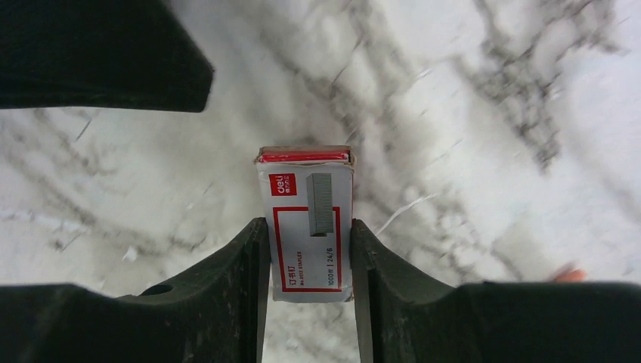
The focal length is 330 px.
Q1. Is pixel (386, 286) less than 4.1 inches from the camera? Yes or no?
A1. yes

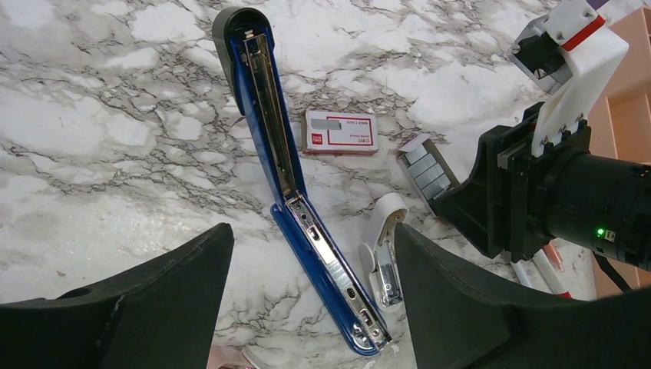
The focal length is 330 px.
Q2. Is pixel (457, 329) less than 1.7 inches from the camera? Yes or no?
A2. no

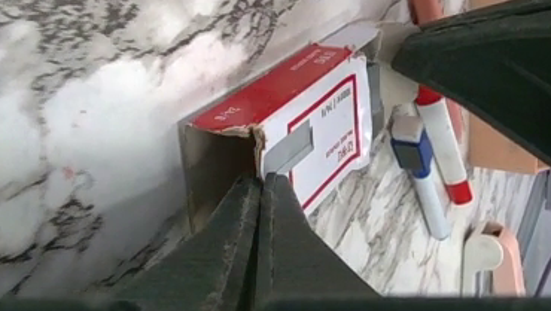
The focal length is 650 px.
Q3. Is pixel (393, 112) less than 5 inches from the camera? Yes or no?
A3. no

